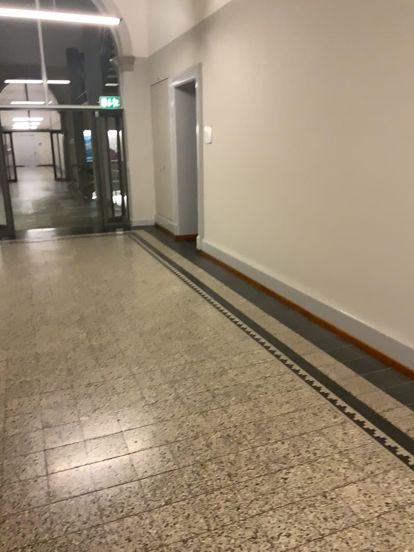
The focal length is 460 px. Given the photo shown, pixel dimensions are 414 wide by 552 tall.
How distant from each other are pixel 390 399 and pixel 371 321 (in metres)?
0.82

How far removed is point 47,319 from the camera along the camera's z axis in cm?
405

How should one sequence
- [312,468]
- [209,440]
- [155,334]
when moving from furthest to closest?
[155,334] → [209,440] → [312,468]

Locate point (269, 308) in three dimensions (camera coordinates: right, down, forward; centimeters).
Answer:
(59, 36, 425)

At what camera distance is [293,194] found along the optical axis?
428 cm

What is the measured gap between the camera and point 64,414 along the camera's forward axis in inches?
104

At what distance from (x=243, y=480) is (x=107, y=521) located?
622 millimetres

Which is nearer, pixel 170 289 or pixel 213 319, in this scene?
pixel 213 319

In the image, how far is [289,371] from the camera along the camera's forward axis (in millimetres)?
3098

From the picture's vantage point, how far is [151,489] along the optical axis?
206 centimetres

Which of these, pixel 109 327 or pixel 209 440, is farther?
pixel 109 327

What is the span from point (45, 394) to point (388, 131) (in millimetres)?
2801

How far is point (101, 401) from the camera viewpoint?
276cm

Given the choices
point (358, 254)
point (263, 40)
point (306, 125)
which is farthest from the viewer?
point (263, 40)

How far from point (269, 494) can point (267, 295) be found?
2726mm

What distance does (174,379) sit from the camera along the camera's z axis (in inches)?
119

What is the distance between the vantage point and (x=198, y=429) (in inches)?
98.0

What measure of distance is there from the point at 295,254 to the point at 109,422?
2.49 metres

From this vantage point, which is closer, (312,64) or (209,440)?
(209,440)

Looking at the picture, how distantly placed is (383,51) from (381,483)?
8.60 ft

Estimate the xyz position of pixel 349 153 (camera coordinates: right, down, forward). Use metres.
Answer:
(1.09, -0.89, 3.46)

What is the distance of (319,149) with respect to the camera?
3828 millimetres

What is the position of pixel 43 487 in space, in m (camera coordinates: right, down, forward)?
(-0.74, 0.99, 2.08)
